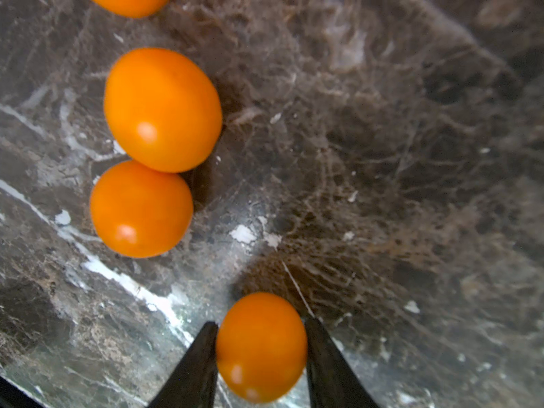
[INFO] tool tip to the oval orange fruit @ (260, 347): 2.5 cm
